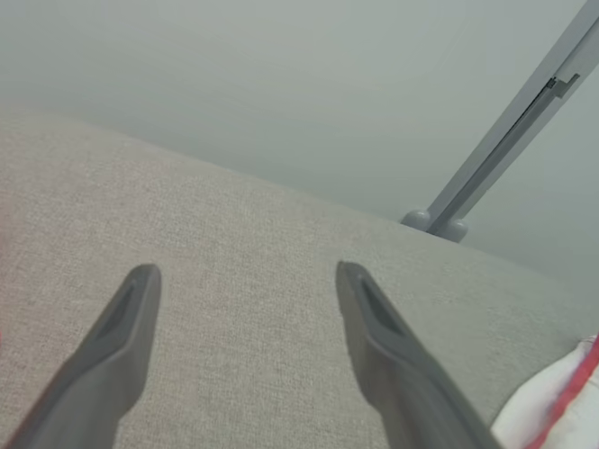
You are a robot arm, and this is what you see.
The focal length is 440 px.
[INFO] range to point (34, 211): 246 mm
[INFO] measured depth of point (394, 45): 553 mm
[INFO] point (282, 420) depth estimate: 211 mm
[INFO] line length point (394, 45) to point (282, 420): 480 mm
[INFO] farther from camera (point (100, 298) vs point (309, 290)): point (309, 290)
